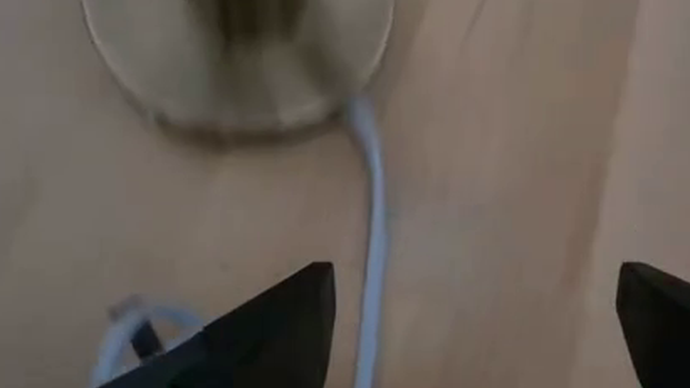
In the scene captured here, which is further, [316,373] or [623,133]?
[623,133]

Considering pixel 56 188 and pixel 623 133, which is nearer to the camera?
pixel 56 188

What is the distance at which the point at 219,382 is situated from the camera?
0.209ft

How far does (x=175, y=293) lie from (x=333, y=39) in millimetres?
93

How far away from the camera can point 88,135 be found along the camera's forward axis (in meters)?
0.177

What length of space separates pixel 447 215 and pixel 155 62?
10.2 cm

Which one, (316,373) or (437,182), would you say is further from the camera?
(437,182)

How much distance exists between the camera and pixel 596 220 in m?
0.185

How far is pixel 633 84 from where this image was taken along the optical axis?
0.205 m

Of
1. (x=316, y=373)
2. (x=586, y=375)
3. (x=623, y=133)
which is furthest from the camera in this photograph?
(x=623, y=133)

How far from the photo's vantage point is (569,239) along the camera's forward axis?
18.2 centimetres

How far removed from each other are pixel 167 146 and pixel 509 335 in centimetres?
12.3

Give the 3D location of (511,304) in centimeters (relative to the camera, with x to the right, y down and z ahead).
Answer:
(5.5, 3.6, 17.3)

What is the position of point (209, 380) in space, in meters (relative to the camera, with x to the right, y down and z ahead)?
(-0.015, 0.021, 0.064)

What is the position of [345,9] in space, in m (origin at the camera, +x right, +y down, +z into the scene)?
(0.001, -0.064, 0.190)

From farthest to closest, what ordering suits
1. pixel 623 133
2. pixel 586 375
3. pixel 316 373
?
pixel 623 133, pixel 586 375, pixel 316 373

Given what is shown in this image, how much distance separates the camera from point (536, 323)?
0.563ft

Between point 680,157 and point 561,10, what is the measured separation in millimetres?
76

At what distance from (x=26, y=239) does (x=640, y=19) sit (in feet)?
0.776

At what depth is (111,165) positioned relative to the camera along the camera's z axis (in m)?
0.175

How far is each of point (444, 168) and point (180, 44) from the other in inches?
3.64

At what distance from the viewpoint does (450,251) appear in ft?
0.579

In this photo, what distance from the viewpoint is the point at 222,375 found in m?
0.065
